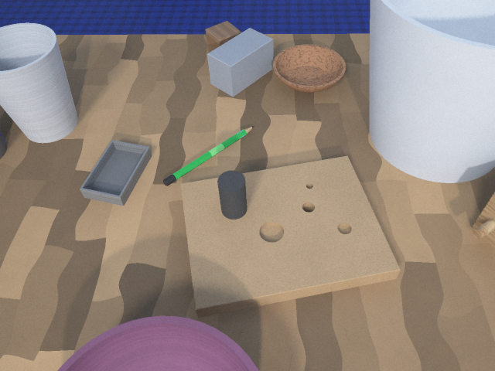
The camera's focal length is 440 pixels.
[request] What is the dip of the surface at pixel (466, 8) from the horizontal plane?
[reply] 80 deg.
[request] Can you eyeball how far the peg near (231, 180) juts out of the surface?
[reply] 3.8 cm.
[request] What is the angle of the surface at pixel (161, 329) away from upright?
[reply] 10 deg.
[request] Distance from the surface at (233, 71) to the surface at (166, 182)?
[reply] 14.5 cm.
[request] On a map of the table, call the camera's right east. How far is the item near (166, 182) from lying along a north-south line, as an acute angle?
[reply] 51 deg.
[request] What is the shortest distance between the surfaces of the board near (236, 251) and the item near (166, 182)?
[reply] 1.6 cm.
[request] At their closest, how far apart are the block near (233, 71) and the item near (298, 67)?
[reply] 0.5 cm.
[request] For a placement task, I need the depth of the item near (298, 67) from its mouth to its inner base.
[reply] 1.7 cm.
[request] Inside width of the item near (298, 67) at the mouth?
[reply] 7.4 cm.
